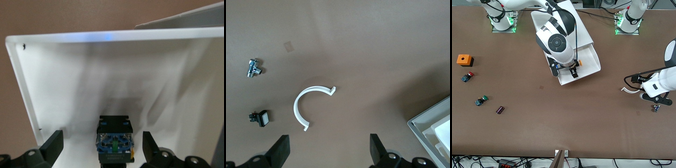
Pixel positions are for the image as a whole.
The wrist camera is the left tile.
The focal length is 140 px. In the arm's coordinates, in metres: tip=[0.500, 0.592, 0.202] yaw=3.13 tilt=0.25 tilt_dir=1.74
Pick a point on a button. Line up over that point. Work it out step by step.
Button: at (115, 143)
Where the gripper would land: (104, 134)
Offset right in the picture ≈ 0.011 m
Offset up in the picture ≈ 0.016 m (measured parallel to the ground, though from here the point appears below the landing spot)
Picture right, in the arm's axes = (cos(yaw), sin(yaw)) = (cos(3.13), sin(3.13)) = (-1.000, 0.012)
Picture up, in the arm's axes = (-sin(yaw), cos(yaw)) = (-0.012, -1.000)
Move = offset right * picture right + offset up * picture up = 0.011 * (-1.000, 0.012) + 0.016 * (-0.012, -1.000) = (-0.011, -0.016) m
Target = tip + move = (0.500, 0.592) + (-0.011, -0.016) = (0.489, 0.576) m
Distance to move = sqrt((-0.011)^2 + (-0.016)^2) = 0.019 m
Lined up to begin with (within 0.02 m)? 0.019 < 0.02, so yes
